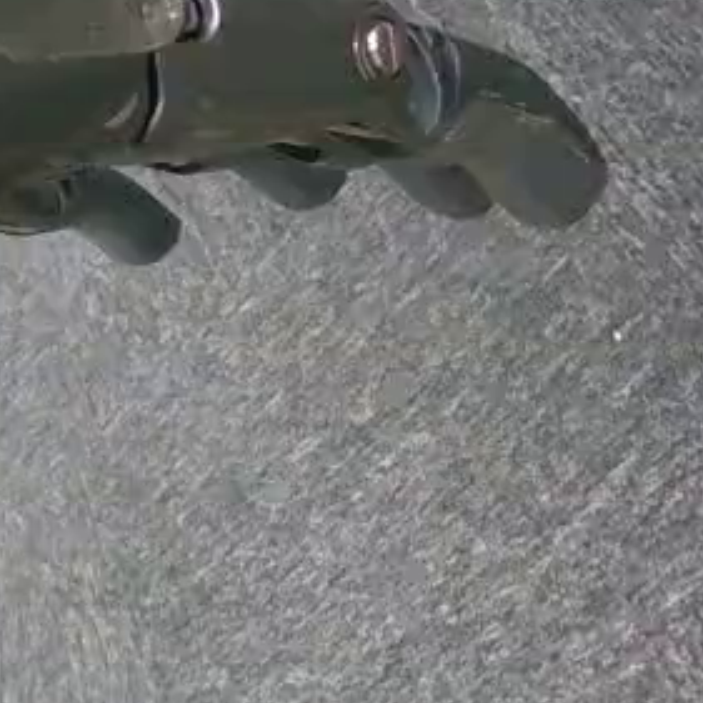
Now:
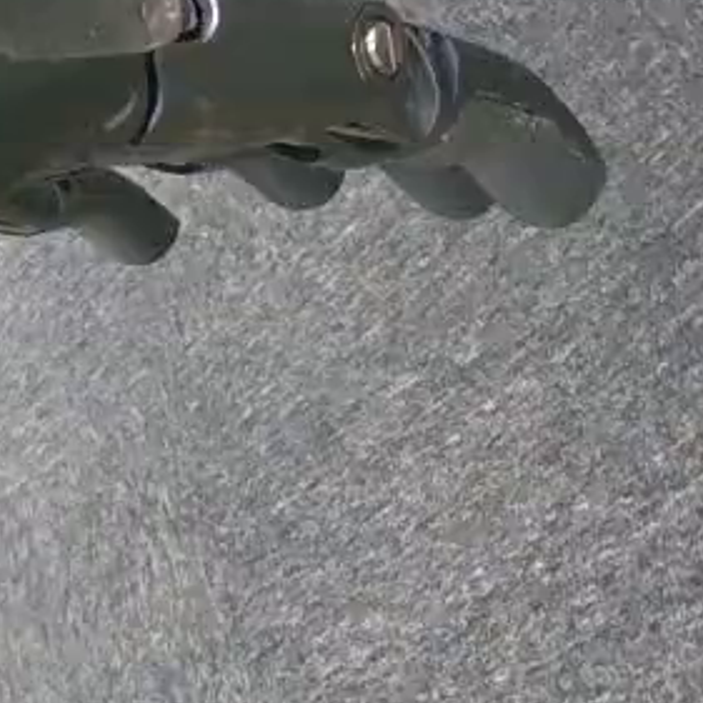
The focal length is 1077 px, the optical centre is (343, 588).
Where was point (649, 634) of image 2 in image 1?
[550, 663]
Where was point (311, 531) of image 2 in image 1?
[231, 595]
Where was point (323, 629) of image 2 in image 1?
[250, 688]
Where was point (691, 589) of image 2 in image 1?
[585, 617]
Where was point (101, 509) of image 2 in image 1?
[29, 591]
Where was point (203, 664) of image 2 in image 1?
out of view
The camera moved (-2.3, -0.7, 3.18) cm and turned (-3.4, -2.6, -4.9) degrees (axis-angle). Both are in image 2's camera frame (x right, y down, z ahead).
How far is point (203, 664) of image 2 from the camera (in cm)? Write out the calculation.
Match in image 1: out of view, so can't triangulate
Depth ≈ 81.3 cm
